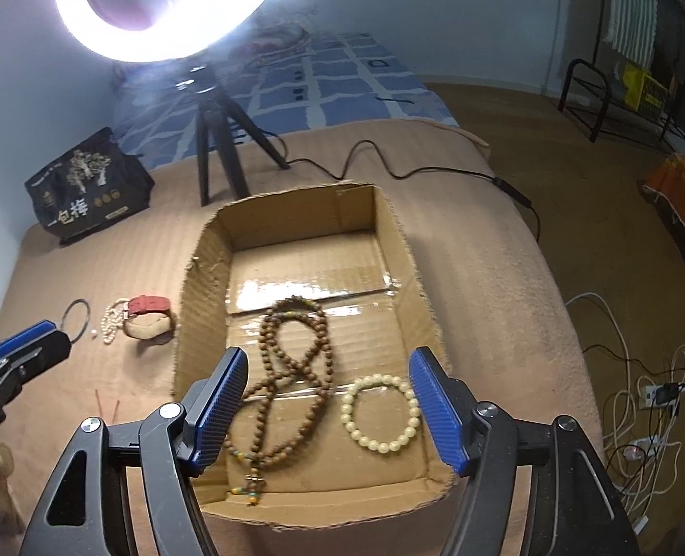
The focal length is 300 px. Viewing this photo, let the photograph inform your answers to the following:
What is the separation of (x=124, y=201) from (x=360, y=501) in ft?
1.595

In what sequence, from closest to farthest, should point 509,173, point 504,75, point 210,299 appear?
point 210,299 → point 509,173 → point 504,75

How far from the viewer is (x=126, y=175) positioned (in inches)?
13.07

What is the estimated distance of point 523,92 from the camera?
1.274 metres

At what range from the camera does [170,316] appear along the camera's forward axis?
0.825 feet

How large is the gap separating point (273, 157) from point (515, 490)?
460mm

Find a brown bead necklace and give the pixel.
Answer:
[294,378]

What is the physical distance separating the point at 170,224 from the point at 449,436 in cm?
40.9

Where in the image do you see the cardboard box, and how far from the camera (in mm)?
(200, 291), 235 mm

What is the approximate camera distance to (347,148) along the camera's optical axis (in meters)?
0.402

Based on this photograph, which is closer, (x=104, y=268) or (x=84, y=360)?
(x=84, y=360)

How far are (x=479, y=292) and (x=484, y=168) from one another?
0.714 ft

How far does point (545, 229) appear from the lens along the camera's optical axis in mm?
717

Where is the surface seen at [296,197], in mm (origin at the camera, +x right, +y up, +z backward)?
(-43, 75, -268)

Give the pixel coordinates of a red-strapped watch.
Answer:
(149, 316)

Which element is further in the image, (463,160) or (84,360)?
(463,160)

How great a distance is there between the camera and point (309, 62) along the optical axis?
742 millimetres

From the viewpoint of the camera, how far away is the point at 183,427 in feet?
0.219

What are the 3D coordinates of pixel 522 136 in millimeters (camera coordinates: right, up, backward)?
(782, 599, -993)

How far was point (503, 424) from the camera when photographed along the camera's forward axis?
69 millimetres
